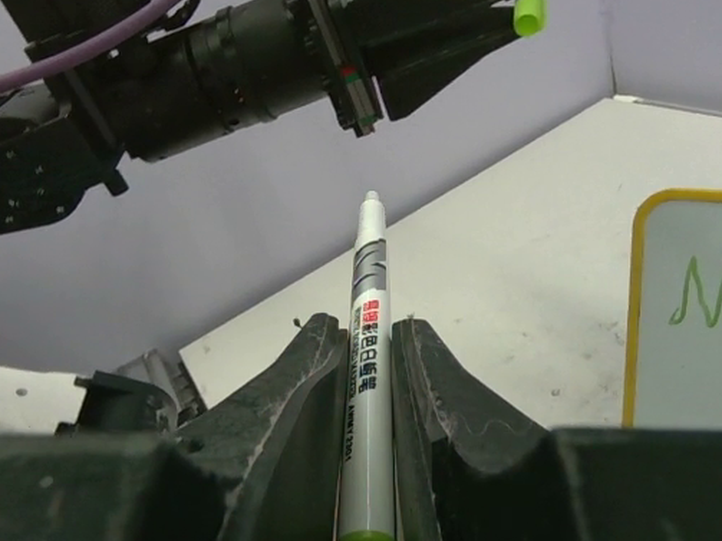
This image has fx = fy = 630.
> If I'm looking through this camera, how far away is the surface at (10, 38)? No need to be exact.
56 centimetres
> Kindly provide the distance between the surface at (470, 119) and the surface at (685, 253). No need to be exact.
56 centimetres
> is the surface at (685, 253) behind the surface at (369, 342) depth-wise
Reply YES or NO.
YES
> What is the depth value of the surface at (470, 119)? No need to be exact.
83 centimetres
